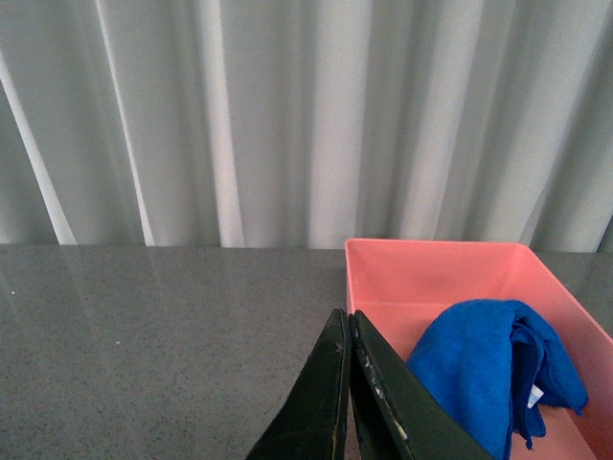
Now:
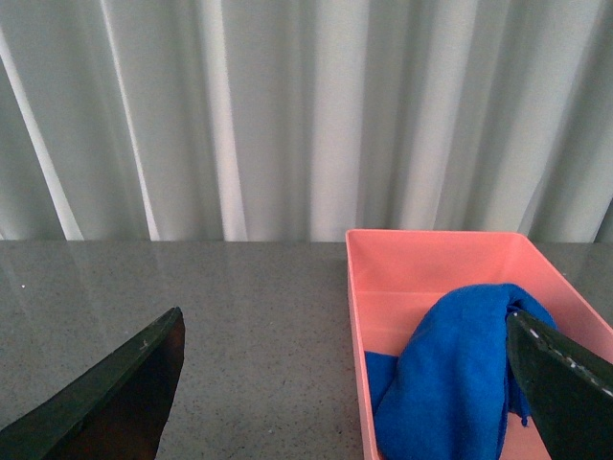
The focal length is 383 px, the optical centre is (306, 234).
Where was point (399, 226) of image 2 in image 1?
[400, 234]
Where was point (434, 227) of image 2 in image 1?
[435, 235]
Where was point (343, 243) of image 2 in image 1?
[342, 251]
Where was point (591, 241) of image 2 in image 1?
[594, 250]
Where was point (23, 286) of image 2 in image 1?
[13, 292]
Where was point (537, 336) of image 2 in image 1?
on the gripper
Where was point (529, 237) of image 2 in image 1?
[531, 247]
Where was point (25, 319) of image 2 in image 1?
[13, 328]
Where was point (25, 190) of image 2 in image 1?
[17, 193]
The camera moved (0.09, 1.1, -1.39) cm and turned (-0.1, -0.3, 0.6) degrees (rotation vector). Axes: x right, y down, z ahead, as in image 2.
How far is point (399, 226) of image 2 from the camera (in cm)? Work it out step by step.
In image 1: (400, 234)
Lens distortion: small
With the camera's turn undone = (400, 234) rotated by (0.1, 0.3, -0.6) degrees = (402, 232)
Shift in y = 232 - 226 = 6 px, too small to triangulate
Depth ~ 71.1 cm
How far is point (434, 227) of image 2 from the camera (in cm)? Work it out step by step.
In image 1: (435, 235)
Lens distortion: small
With the camera's turn undone = (435, 235) rotated by (0.1, 0.3, -0.6) degrees = (437, 233)
Shift in y = 233 - 227 = 6 px, too small to triangulate
Depth ~ 69.0 cm
